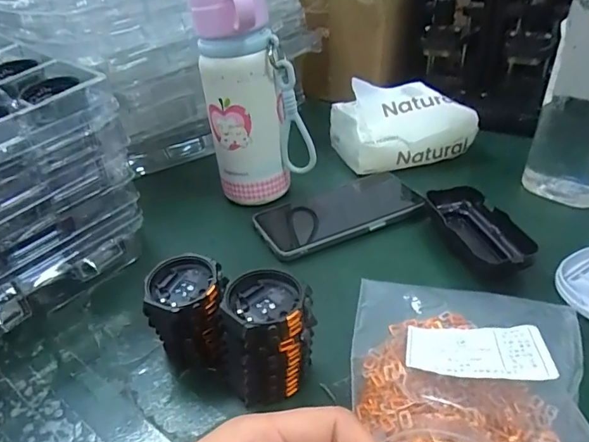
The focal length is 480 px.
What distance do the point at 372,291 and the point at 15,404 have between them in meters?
0.267

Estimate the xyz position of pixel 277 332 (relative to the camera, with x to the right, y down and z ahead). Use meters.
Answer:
(-0.010, 0.063, 0.269)

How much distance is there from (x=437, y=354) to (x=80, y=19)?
43.3 cm

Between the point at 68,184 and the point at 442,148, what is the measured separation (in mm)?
385

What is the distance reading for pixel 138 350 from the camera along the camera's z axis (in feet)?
1.127

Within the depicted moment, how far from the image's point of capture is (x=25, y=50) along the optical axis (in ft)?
1.403

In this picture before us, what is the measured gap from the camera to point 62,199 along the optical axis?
36.8 cm

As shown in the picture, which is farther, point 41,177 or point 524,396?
point 41,177

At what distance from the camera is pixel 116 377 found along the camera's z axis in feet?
1.065

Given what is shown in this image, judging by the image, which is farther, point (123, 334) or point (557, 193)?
point (557, 193)

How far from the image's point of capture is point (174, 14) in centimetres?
49.9

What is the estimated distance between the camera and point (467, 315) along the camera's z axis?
1.148 feet

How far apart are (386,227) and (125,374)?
0.262 m

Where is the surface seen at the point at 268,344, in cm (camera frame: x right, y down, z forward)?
(-1.5, 7.1, 27.1)

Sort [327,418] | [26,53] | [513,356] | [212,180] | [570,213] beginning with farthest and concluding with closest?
[212,180] > [570,213] > [26,53] > [513,356] > [327,418]

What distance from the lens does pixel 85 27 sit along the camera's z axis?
1.462ft

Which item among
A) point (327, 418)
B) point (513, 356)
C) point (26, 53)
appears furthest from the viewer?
point (26, 53)

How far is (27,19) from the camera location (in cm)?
51.9

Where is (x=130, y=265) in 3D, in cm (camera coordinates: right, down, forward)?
(-15.3, 4.1, 43.3)

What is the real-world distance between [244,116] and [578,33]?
286mm

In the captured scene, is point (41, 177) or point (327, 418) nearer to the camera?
point (327, 418)

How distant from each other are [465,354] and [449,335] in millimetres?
26

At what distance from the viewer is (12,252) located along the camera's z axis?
1.151 ft
